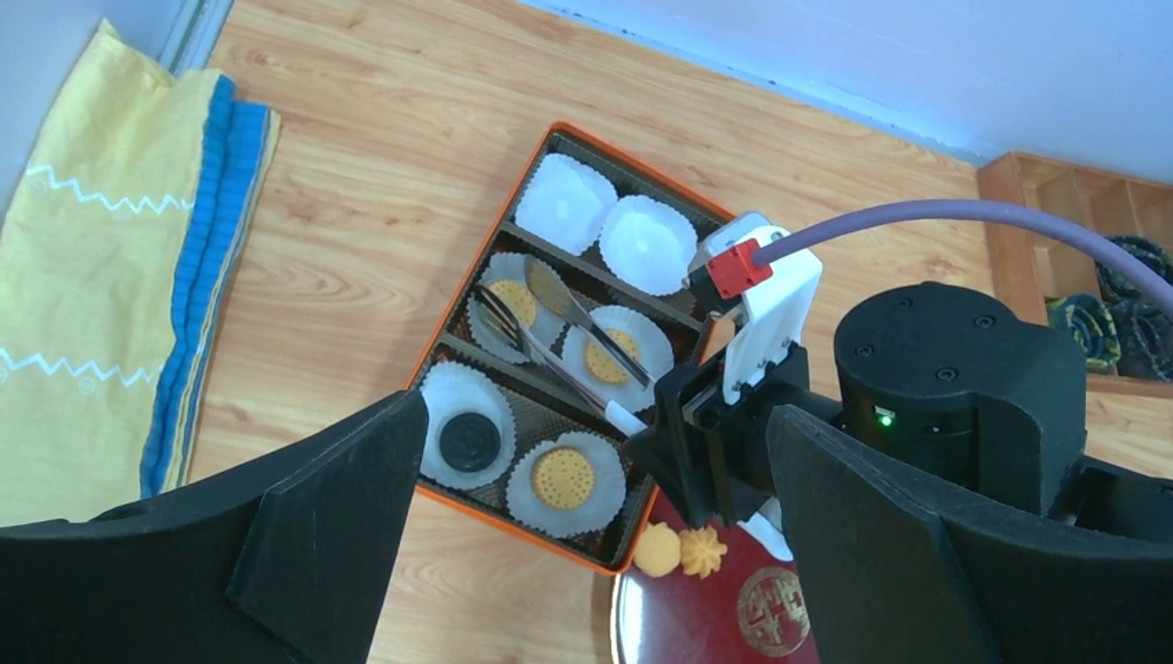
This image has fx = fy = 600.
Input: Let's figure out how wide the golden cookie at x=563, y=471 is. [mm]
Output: roughly 47 mm
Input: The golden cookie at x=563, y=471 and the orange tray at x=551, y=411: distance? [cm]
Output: roughly 5 cm
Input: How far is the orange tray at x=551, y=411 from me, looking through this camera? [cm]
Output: roughly 49 cm
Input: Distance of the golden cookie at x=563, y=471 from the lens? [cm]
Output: roughly 47 cm
